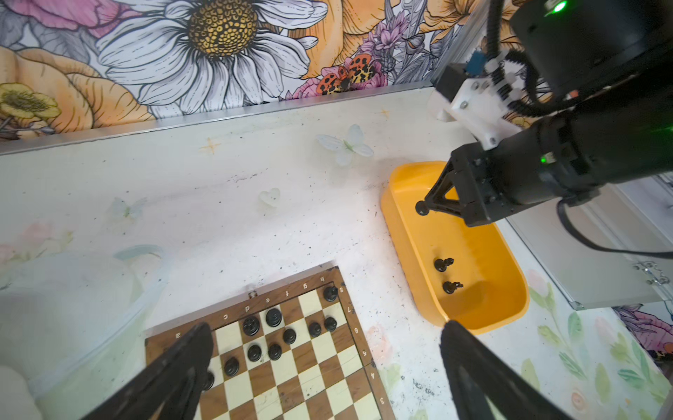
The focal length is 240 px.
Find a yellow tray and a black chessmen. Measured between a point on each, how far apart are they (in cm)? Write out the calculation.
Yellow tray: at (489, 302), depth ≈ 37.4 cm
Black chessmen: at (251, 324), depth ≈ 28.2 cm
Difference across the image ≈ 34.7 cm
Depth difference = 37.4 - 28.2 = 9.2 cm
Straight-line distance = √(difference across the image² + depth difference²) = √(34.7² + 9.2²) = 35.9 cm
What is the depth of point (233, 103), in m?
0.474
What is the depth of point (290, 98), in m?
0.525
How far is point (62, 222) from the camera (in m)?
0.308
